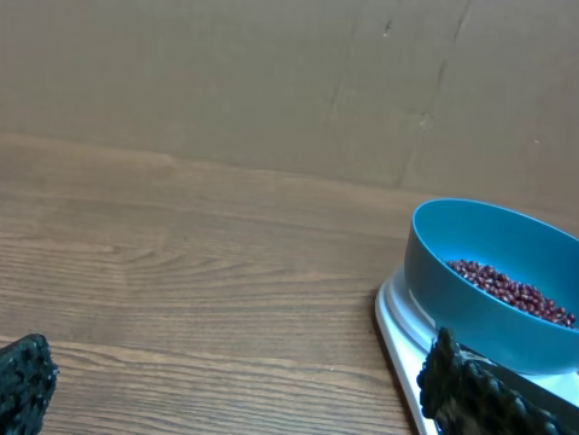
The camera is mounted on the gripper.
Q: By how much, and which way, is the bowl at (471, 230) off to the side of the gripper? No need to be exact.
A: Right by 22 centimetres
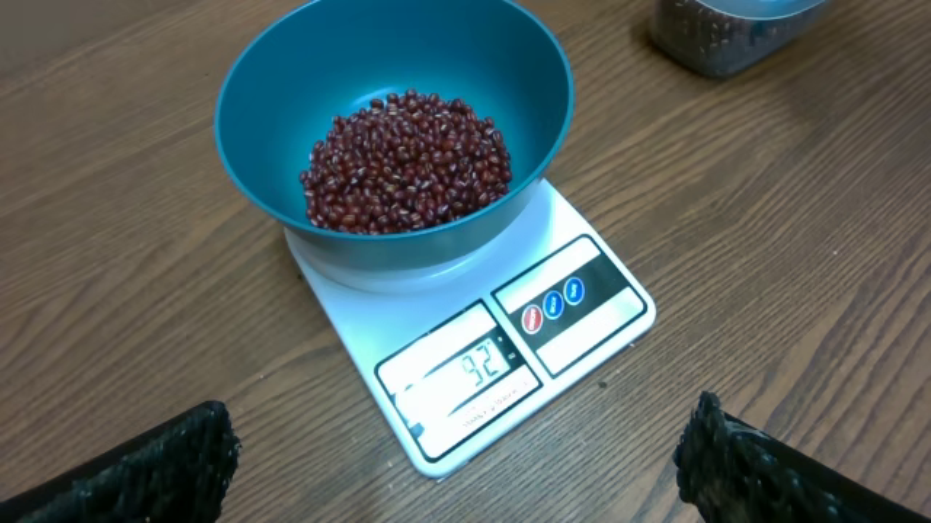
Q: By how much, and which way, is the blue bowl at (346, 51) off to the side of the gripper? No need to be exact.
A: Left by 7 centimetres
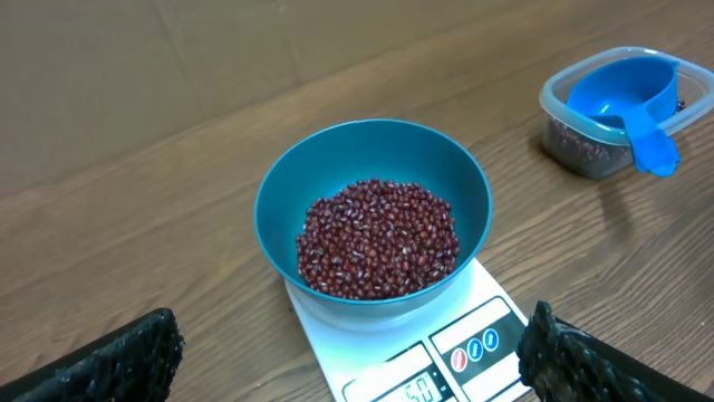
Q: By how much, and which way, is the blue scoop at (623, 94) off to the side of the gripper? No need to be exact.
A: Right by 28 centimetres
